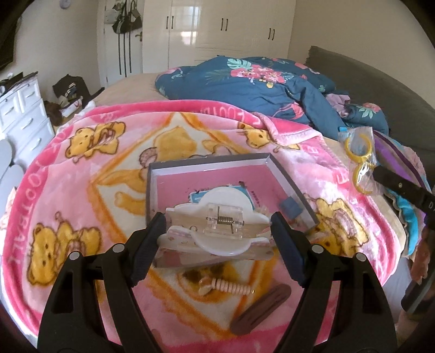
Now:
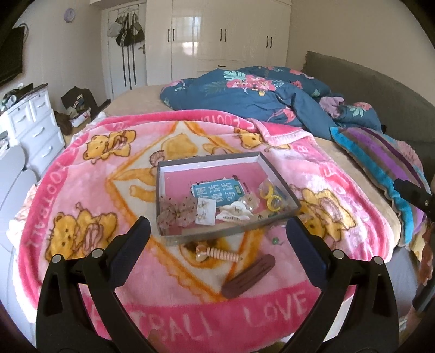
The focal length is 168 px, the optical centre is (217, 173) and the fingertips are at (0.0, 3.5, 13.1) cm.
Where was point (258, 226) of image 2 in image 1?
[271, 249]
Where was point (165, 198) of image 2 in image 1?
[157, 209]
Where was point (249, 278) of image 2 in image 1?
[262, 311]
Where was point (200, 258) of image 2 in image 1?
[203, 291]
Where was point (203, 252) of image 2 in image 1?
[208, 285]
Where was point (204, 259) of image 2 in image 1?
[208, 292]
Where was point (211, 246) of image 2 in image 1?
[217, 277]
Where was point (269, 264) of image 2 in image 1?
[284, 294]
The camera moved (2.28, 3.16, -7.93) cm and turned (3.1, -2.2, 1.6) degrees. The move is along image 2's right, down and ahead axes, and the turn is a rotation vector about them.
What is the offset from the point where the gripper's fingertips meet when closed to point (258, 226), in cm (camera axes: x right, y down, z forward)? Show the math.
Same point in image 1: (271, 249)
Lens distortion: too large to triangulate
Estimated depth ≈ 32.3 cm
Right of the camera ≈ 8.4 cm
Down from the camera ≈ 10.9 cm
From the fingertips = (right, down, depth) - fingertips = (8.4, 10.9, 32.3) - (0.0, 3.5, 13.1) = (8.4, 7.4, 19.2) cm
Is that point where the fingertips would close? no
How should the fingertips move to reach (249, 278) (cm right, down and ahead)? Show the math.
Same point in image 1: (262, 311)
Lens distortion: too large to triangulate
Estimated depth ≈ 24.1 cm
Right of the camera ≈ 5.5 cm
Down from the camera ≈ 18.0 cm
From the fingertips = (right, down, depth) - fingertips = (5.5, 18.0, 24.1) - (0.0, 3.5, 13.1) = (5.5, 14.5, 11.0) cm
Is that point where the fingertips would close? no
